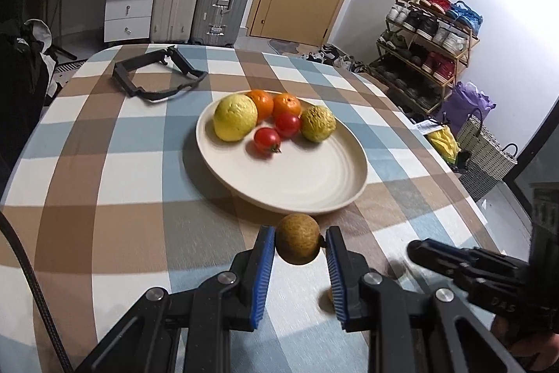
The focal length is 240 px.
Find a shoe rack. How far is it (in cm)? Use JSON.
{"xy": [427, 42], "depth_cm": 128.0}
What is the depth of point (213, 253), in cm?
17.0
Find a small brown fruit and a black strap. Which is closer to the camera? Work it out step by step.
Small brown fruit: at (297, 244), depth ≈ 11.5 cm
Black strap: at (158, 75), depth ≈ 31.4 cm
Depths: 11.5 < 31.4
Answer: small brown fruit
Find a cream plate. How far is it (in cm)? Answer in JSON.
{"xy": [306, 183], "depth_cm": 25.5}
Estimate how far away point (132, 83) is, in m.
0.257
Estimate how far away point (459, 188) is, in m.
0.383
